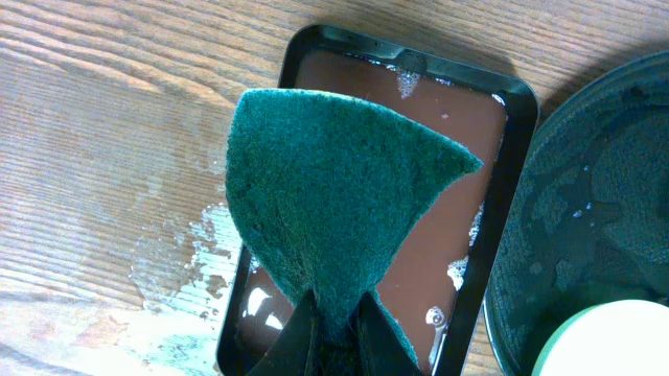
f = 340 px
> Depth to the spot at pixel (61, 318), please. Tell me briefly.
Roughly 278 mm.
> Estimate depth: the spot at pixel (416, 66). Answer in a sentence.
The spot at pixel (416, 66) sits about 256 mm away.
> the depth at the spot at pixel (463, 228)? Tell me briefly.
About 283 mm.
